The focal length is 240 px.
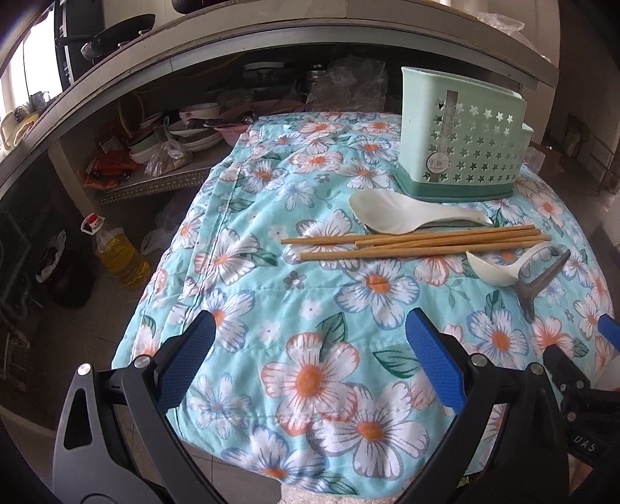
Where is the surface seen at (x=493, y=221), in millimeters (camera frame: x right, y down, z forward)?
(217, -30, 221)

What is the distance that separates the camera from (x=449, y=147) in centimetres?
19.8

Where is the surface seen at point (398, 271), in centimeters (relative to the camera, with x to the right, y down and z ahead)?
(7.2, 2.0, 18.8)

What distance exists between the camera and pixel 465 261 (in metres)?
0.19

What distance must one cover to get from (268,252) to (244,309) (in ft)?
0.19

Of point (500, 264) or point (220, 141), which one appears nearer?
point (500, 264)

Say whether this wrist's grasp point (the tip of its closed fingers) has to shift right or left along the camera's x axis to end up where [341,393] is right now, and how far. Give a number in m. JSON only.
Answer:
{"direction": "right", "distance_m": 0.020}

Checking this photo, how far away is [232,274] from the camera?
0.20 meters

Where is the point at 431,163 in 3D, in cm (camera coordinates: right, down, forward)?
(12.5, -8.7, 21.6)

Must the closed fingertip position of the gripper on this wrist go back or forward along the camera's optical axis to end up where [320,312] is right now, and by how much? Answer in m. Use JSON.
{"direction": "forward", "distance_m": 0.038}

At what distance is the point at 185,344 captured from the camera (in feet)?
0.26

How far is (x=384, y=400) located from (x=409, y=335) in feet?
0.18

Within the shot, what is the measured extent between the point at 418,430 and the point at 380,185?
245 millimetres

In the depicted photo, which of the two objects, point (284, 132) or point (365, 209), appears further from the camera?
point (284, 132)

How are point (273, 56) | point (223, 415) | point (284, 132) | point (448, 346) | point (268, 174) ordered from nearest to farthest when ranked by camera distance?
point (448, 346) < point (223, 415) < point (268, 174) < point (284, 132) < point (273, 56)

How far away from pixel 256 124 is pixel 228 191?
26.6 centimetres

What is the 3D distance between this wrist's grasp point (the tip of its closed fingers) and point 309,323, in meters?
0.04

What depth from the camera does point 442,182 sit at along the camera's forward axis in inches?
9.06

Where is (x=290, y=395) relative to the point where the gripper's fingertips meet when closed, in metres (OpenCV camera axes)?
(-0.014, 0.061, 0.001)

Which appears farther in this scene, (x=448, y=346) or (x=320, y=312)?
(x=320, y=312)

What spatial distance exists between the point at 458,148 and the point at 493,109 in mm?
63

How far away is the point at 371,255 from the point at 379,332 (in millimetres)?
66

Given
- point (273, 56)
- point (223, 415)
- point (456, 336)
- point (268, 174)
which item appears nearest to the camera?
point (223, 415)

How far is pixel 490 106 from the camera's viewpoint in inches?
6.02

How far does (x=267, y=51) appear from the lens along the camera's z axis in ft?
2.05

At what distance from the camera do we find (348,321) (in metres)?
0.16

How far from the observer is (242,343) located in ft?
0.51
